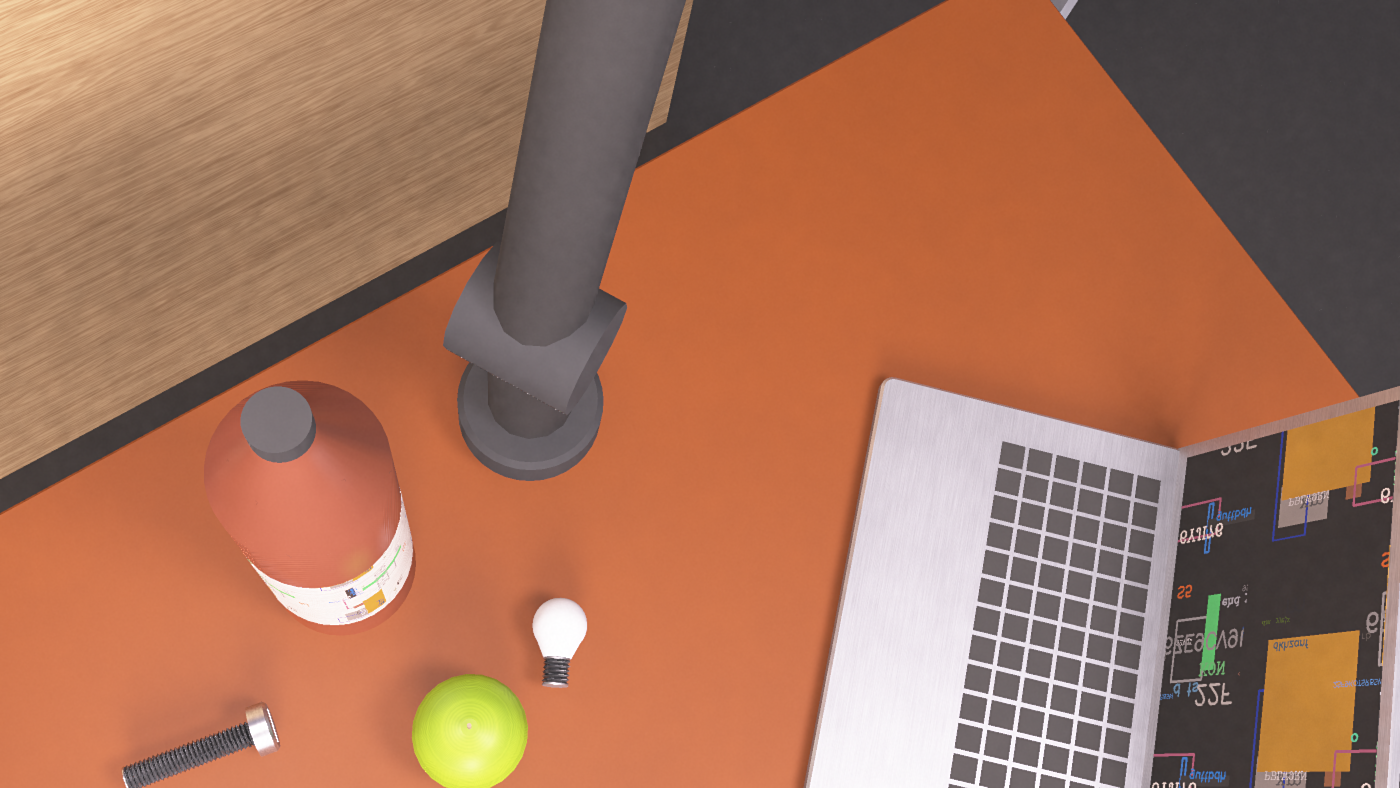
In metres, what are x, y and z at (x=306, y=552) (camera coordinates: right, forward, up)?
(-0.185, 0.710, -0.074)

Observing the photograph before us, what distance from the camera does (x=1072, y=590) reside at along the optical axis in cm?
98.6

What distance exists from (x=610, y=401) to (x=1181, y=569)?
1.275 feet

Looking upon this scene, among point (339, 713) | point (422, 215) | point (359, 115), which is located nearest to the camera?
point (339, 713)

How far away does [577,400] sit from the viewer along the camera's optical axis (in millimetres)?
849

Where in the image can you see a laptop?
(1116,604)

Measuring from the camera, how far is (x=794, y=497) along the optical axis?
3.265 feet

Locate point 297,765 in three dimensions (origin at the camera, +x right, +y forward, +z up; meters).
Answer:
(-0.241, 0.904, -0.222)

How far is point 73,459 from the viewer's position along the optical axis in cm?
176.8

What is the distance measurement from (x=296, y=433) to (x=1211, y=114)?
1.764 m

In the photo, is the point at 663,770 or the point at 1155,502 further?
the point at 1155,502

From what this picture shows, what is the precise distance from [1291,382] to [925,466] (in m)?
0.283

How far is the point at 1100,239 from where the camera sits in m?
1.084

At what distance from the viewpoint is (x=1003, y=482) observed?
100.3 cm

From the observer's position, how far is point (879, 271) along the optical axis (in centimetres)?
105.4

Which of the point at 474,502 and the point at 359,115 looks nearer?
the point at 474,502

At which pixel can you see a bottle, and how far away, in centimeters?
(314, 504), 69.1 centimeters

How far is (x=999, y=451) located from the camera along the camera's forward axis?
1011 millimetres

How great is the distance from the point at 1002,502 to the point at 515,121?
92.3 cm
